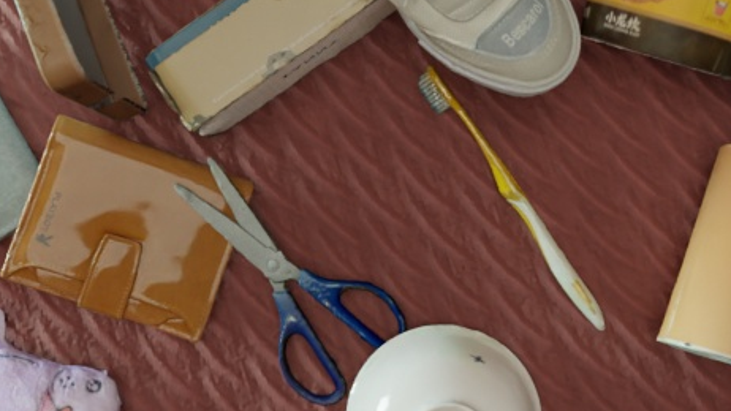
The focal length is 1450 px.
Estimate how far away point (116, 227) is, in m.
0.883
